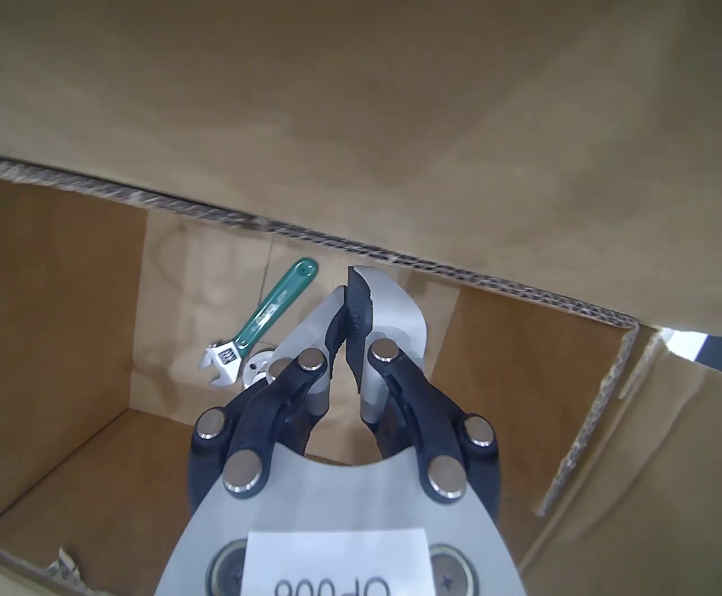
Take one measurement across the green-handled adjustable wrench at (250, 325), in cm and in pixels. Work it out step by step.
Actual span: about 13.3 cm
Endpoints: (217, 369), (301, 258)
Span in the image = sqrt((301 - 217)^2 + (369 - 258)^2) = 139 px
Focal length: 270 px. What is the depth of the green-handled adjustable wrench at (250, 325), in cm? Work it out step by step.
Distance from the camera = focal length * actual span / span in the image = 270 * 13.3 / 139 = 25.8 cm
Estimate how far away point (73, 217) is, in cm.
18.5
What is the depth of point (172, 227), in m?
0.239
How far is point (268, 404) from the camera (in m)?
0.074
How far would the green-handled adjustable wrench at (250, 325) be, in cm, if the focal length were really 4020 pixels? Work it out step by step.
Distance from the camera = focal length * actual span / span in the image = 4020 * 13.3 / 139 = 384.6 cm
